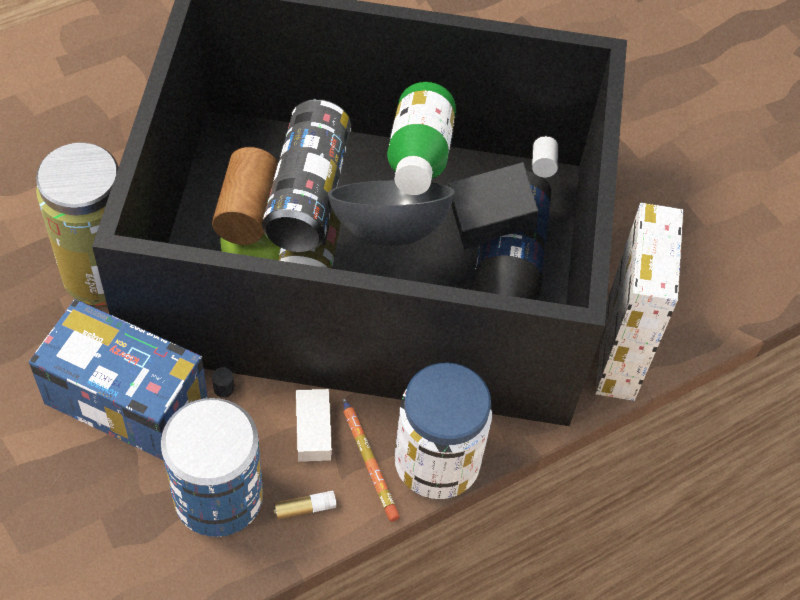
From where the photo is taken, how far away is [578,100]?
1229 millimetres

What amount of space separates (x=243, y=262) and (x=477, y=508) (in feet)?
3.73

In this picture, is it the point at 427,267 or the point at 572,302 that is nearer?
the point at 572,302

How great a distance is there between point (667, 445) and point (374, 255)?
106.4cm

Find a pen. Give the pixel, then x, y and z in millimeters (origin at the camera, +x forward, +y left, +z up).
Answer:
(370, 462), at (1119, 25, -137)

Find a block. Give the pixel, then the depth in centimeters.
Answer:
[313,425], 112.3 centimeters

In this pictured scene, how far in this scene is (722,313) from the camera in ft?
4.03

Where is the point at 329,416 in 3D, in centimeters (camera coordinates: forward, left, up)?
(112.8, 6.0, -9.9)

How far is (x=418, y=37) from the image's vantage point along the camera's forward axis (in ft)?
3.91

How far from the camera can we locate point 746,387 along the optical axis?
2223mm

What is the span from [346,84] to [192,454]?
42.3 cm

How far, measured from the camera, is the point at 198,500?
102.2cm

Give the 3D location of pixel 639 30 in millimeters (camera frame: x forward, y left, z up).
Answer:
(1414, -255, 287)

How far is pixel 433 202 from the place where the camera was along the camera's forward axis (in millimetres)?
1058

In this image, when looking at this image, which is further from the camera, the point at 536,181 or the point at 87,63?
the point at 87,63

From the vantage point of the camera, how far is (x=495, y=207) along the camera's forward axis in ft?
3.75

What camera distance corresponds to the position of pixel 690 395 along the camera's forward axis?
7.249 feet

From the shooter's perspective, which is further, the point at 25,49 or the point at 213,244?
the point at 25,49

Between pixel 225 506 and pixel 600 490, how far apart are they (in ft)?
3.86
